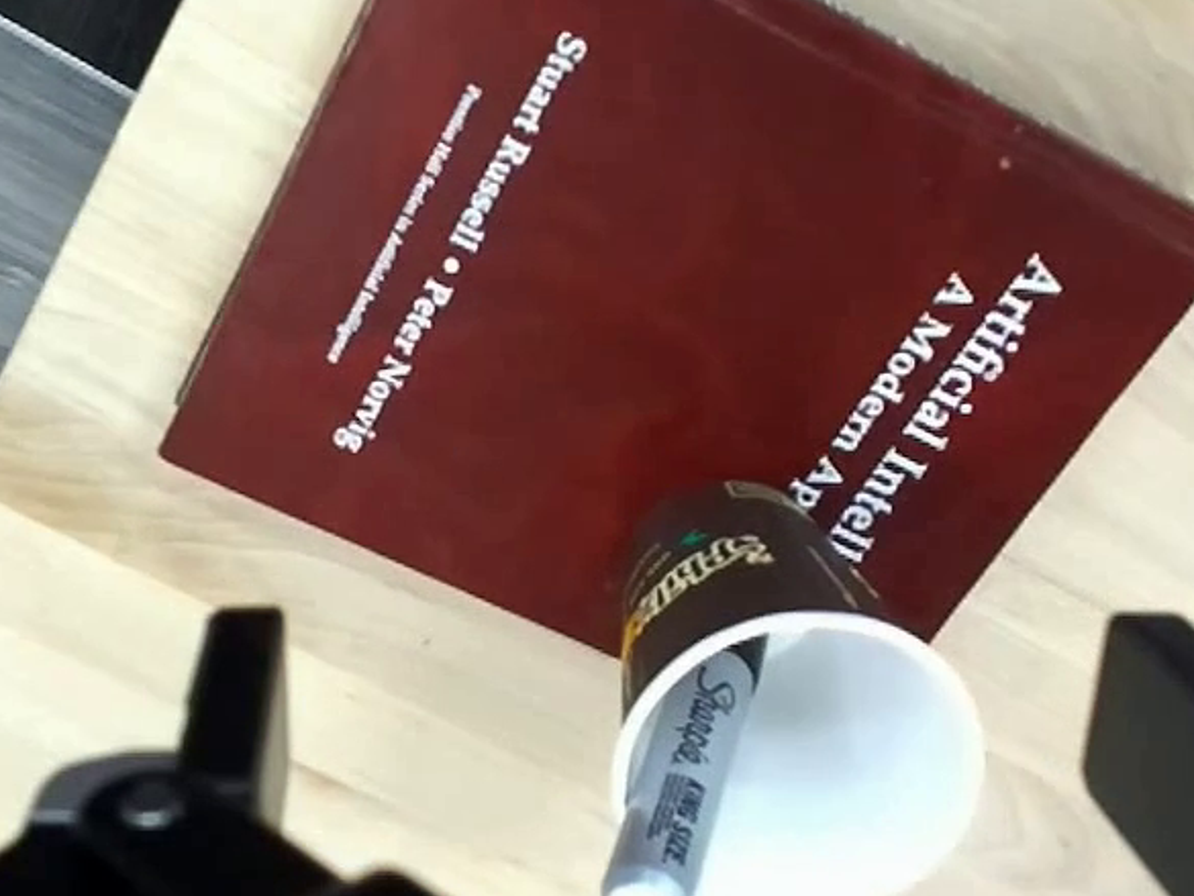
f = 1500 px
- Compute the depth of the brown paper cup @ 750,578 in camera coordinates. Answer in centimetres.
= 37.0
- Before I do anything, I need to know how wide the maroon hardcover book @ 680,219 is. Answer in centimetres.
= 24.0
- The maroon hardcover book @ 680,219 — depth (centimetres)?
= 40.9
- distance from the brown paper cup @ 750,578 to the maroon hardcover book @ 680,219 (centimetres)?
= 10.5
